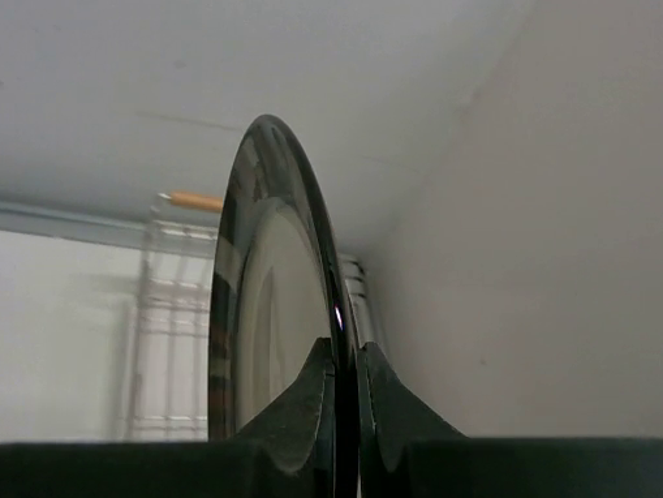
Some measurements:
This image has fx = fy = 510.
1. Find the depth of the side wall located at x=608, y=218. Give it in inches. Digits only.
16.8
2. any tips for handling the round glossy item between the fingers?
keep a steady, gentle grip on its rim since the smooth surface could slip.
3. Determine the distance from the side wall located at x=608, y=218 to the spot at x=631, y=240. Give it in inches. Digits only.
1.2
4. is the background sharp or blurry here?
it's fairly blurry, with soft edges on the rack and walls.
5. Estimate the camera's range to the spot at x=409, y=376. Give it in inches. Digits only.
26.2
6. What's the length of the vector from the spot at x=409, y=376 to the spot at x=619, y=256 in inches? Digits only.
13.0
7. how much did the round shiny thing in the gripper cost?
can't tell from a photo
